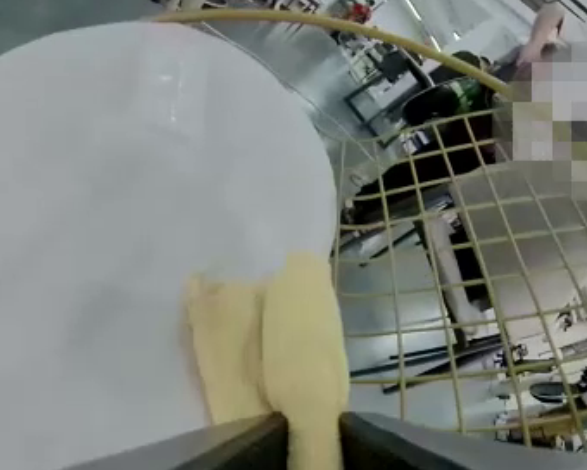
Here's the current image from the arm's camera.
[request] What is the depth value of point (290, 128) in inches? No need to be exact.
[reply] About 11 inches.
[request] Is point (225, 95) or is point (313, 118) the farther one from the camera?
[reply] Point (313, 118), by depth.
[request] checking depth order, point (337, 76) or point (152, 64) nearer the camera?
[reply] It's point (152, 64).
